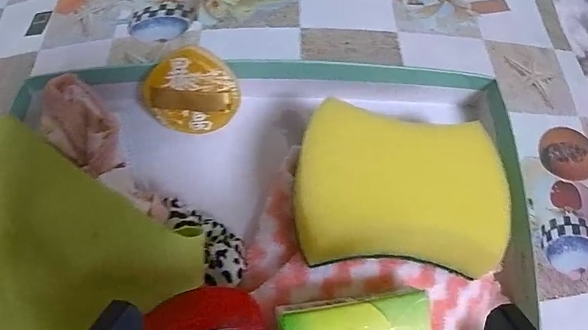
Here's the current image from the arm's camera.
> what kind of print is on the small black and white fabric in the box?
it has a spotted, animal-print pattern.
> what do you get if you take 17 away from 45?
45 minus 17 is 28.
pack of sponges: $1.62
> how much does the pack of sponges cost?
$1.62
> How far is the spotted scrunchie at pixel (216, 240) from the round yellow badge at pixel (189, 96)? No need to be exact. Reply in plain English.
The round yellow badge at pixel (189, 96) lies at a distance from the spotted scrunchie at pixel (216, 240) of about 76 mm.
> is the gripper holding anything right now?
no, it doesn't look like the gripper is holding anything.
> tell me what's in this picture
a white box with a green rim sits on a patterned tablecloth, holding a yellow sponge, several cloths, a round yellow packet and a few other colorful items.
